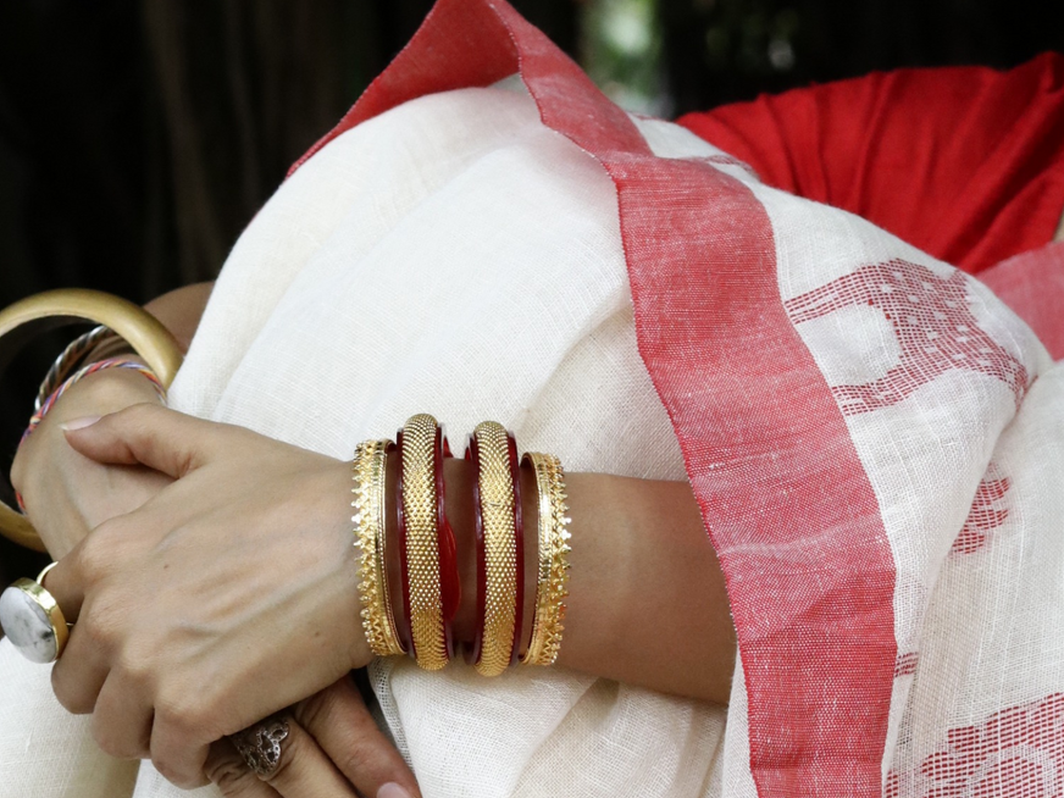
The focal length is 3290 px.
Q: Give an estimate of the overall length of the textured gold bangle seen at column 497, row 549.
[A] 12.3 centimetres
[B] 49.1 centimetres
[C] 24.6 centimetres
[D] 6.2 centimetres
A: D
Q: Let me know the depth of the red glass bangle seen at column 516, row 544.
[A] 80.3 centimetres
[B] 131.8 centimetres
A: A
